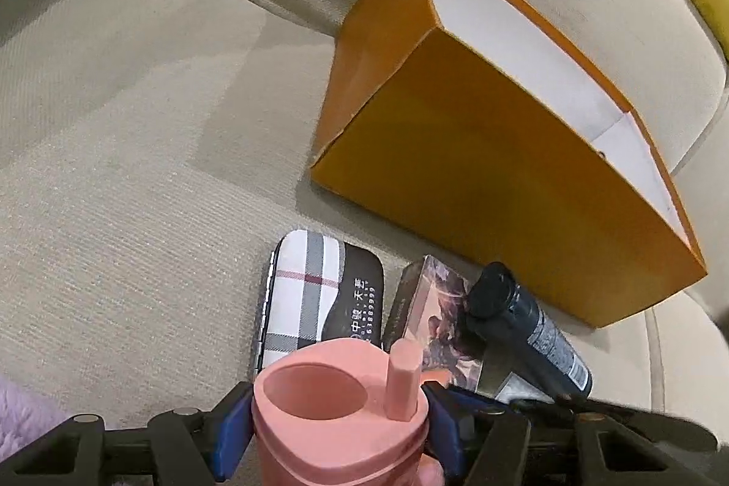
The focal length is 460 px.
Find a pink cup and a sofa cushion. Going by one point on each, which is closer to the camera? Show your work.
Pink cup: pixel (341, 438), depth ≈ 11.9 cm
Sofa cushion: pixel (66, 169), depth ≈ 18.9 cm
Comparison: 11.9 < 18.9
Closer to the camera: pink cup
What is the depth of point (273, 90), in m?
0.270
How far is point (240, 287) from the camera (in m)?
0.214
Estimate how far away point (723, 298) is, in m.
0.611
